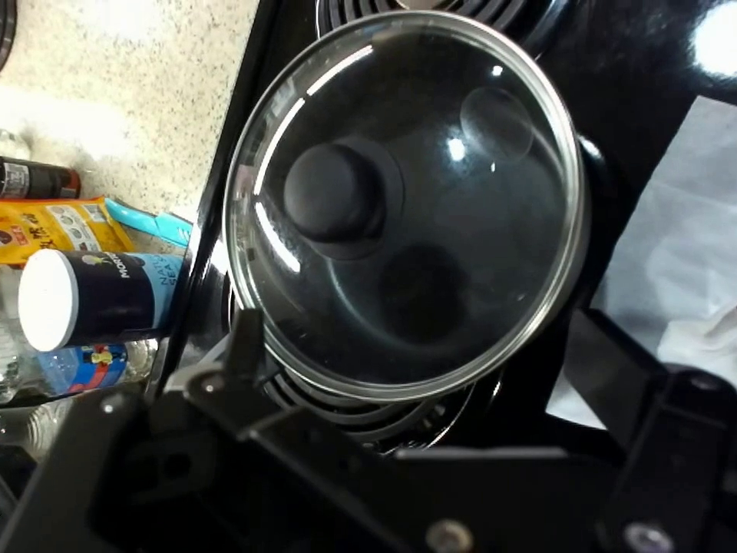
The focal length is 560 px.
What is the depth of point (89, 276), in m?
0.467
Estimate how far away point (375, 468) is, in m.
0.085
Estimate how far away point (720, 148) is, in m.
0.280
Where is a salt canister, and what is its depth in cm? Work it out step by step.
Location: (111, 299)
Endpoints: (17, 299), (169, 305)
Apparent size = √((169 - 17)² + (305 - 299)²) = 152 px
Actual size ≈ 13.0 cm
Depth = focal length · actual size / apparent size = 560 · 13.0 / 152 = 47.9 cm
